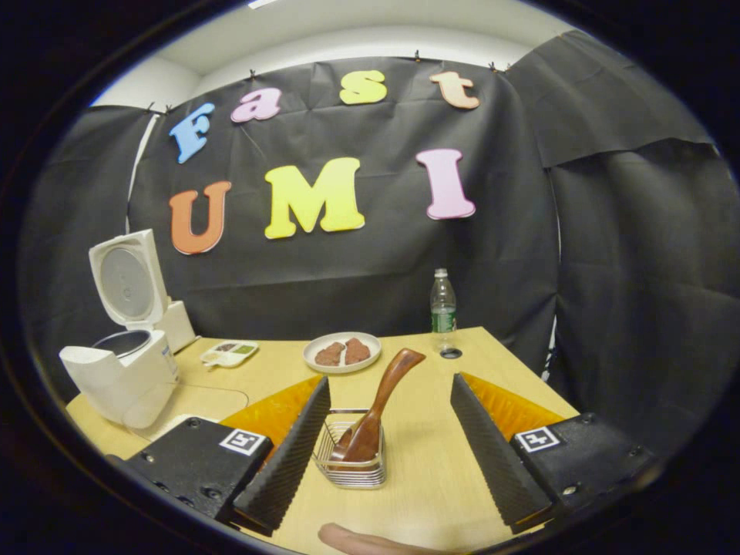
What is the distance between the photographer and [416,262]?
0.789 meters

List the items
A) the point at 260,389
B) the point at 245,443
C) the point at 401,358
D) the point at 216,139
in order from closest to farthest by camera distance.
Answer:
the point at 245,443
the point at 401,358
the point at 260,389
the point at 216,139

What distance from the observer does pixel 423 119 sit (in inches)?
28.60

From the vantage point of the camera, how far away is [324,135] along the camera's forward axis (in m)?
0.754

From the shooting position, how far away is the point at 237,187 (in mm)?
761

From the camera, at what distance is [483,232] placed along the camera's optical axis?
77.2cm

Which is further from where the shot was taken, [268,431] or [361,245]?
[361,245]

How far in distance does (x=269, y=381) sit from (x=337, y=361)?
167 mm

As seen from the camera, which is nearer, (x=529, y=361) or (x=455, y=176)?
(x=455, y=176)

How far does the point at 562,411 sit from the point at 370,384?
0.363m

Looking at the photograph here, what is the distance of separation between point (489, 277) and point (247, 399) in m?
0.820

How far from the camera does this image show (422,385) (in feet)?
1.387

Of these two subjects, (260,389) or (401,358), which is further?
(260,389)

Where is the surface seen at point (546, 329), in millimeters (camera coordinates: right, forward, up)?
(702, 786, -234)

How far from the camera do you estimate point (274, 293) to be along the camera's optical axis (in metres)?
0.797

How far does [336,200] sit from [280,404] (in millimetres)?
772

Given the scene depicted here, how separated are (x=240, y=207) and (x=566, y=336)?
1.334 meters

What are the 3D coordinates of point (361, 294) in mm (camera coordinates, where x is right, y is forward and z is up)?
(-29, 806, -61)

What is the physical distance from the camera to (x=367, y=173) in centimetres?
77.5

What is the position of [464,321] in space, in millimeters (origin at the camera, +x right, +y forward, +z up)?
(331, 813, -177)

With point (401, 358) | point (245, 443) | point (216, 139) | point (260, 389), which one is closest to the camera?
point (245, 443)

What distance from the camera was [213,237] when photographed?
2.525ft

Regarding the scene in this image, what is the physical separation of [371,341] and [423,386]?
231mm
